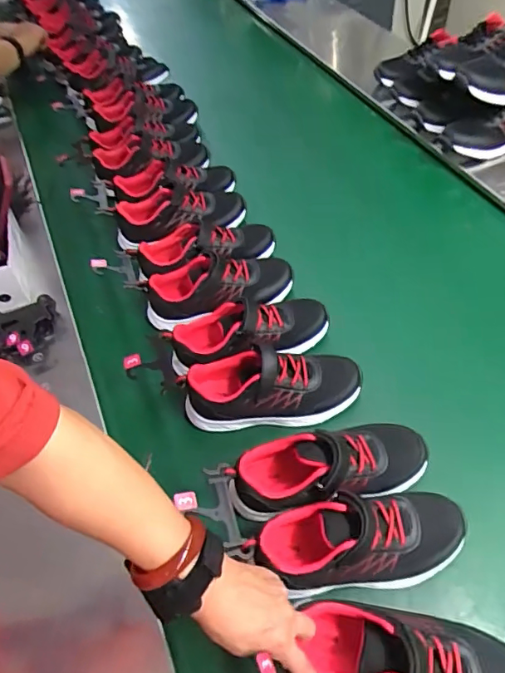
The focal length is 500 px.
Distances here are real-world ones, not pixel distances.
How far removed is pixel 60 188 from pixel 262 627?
0.907 m

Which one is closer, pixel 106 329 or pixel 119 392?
pixel 119 392

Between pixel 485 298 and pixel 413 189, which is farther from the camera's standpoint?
pixel 413 189

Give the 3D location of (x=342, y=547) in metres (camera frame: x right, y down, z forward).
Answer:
(0.091, 0.214, 0.503)

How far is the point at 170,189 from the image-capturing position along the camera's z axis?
2.880ft

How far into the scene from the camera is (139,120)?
1.042m

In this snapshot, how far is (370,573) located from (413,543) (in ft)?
0.183

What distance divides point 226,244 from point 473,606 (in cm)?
60.2

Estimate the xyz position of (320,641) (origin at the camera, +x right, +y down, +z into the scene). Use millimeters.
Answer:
(69, 312, 508)

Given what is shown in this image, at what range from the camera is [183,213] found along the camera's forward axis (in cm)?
86.9

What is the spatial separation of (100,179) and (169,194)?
0.609 ft

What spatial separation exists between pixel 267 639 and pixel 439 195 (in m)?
0.996

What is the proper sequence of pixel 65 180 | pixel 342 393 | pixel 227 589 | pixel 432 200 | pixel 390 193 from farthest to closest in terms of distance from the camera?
1. pixel 390 193
2. pixel 432 200
3. pixel 65 180
4. pixel 342 393
5. pixel 227 589

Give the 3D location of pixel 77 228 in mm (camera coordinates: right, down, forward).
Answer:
(-344, -213, 975)

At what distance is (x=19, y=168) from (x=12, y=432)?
88.8cm

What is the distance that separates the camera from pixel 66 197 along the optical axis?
100.3 cm

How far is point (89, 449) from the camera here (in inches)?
14.74

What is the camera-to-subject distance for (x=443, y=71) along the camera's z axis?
98.2 cm

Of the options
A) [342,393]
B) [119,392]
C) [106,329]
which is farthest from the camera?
[106,329]

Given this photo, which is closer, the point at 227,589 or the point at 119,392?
the point at 227,589

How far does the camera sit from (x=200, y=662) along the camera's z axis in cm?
53.2

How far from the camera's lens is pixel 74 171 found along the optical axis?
1.009 m

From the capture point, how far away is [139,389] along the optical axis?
0.738 meters
